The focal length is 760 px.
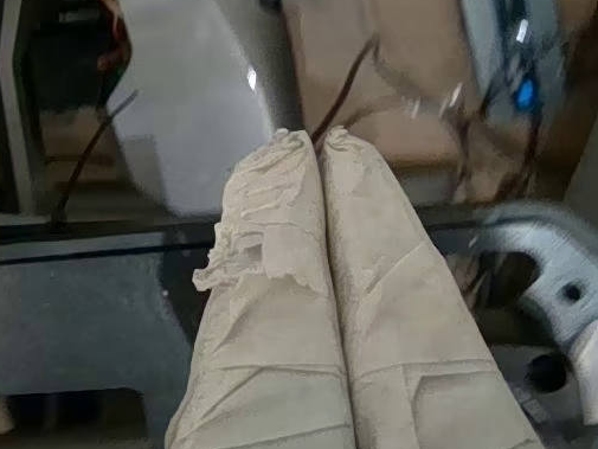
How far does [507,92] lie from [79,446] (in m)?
0.82

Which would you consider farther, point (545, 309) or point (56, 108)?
point (56, 108)

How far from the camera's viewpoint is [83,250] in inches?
8.18

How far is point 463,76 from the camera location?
966 mm

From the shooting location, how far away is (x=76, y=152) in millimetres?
717

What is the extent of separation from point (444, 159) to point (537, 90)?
6.43 inches

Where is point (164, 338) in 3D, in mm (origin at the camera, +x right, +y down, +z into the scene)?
(-38, 32, 213)

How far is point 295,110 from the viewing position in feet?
2.39

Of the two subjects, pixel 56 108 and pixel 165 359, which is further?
pixel 56 108

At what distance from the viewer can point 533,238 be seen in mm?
204

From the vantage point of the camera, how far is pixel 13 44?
623 mm

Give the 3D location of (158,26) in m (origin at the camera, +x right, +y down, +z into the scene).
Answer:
(-0.118, -0.164, 0.622)

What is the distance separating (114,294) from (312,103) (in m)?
0.80

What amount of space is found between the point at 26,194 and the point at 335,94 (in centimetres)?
45.1

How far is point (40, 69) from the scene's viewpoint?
66.8cm

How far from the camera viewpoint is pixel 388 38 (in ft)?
3.07

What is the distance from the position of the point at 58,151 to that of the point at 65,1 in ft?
0.46

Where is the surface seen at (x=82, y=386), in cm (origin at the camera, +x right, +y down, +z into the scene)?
(-6.3, 4.7, 21.8)

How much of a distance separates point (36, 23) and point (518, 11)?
52.6 centimetres

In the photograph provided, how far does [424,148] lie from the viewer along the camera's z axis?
3.437 feet
